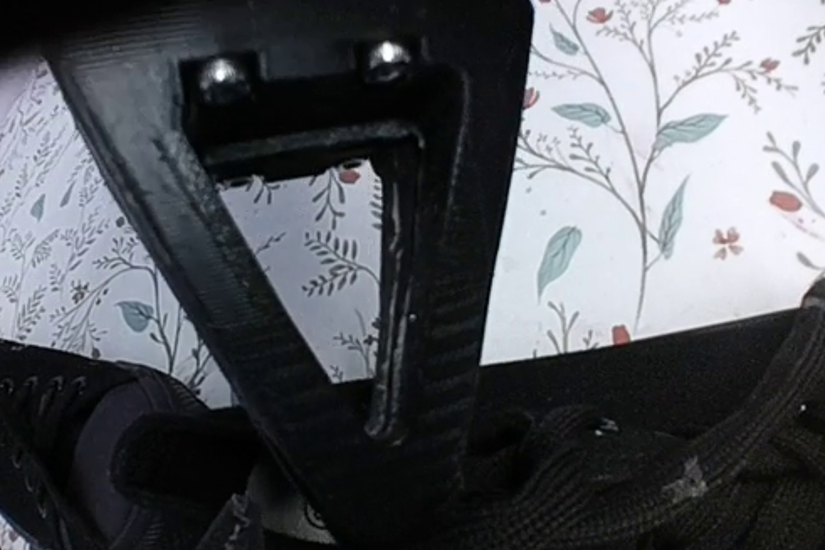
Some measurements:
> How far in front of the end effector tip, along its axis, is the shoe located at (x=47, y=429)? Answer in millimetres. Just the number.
69
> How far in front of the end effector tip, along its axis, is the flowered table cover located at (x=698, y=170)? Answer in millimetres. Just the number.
92
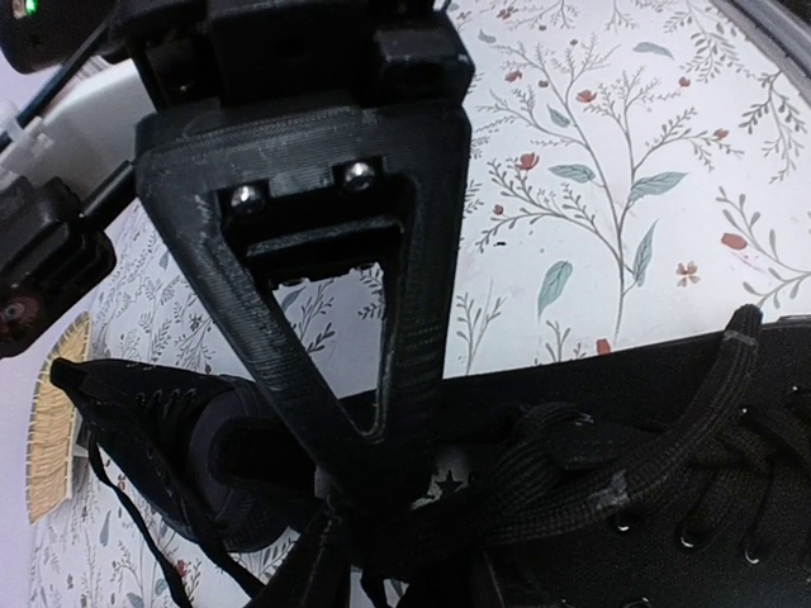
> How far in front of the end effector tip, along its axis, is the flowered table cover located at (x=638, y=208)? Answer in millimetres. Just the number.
101
